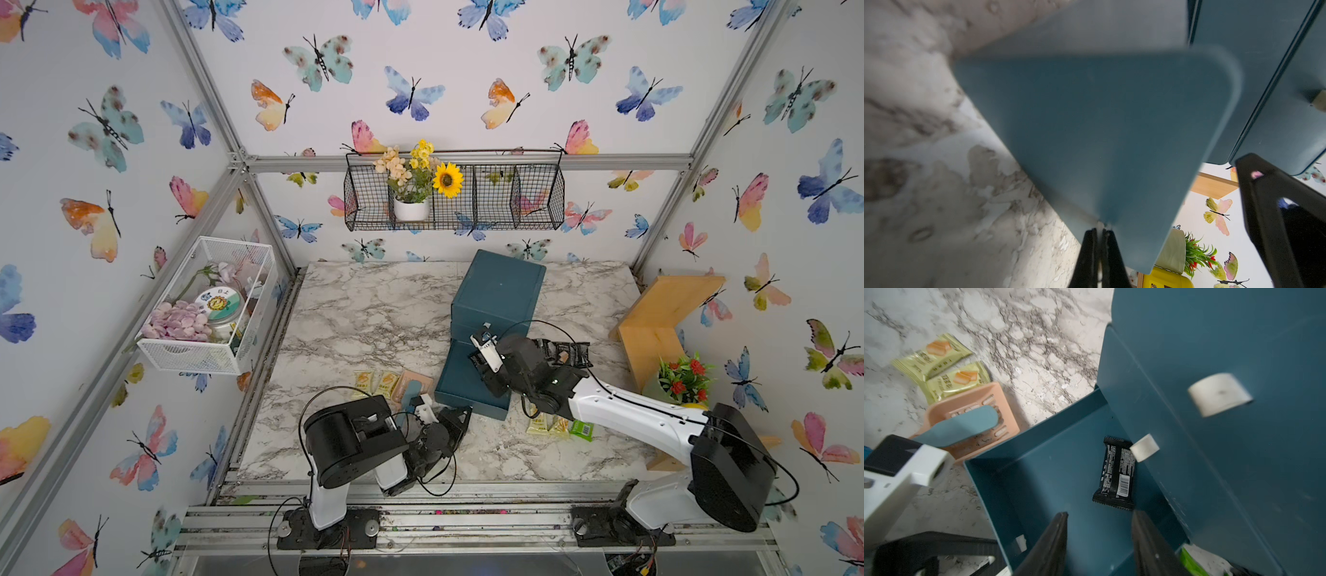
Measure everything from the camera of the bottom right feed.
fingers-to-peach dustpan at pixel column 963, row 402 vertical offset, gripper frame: 2.0 cm up
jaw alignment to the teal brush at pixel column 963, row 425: 17.4 cm left, 0.1 cm up
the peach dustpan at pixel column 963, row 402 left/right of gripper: left
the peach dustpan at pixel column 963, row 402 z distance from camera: 23.0 cm
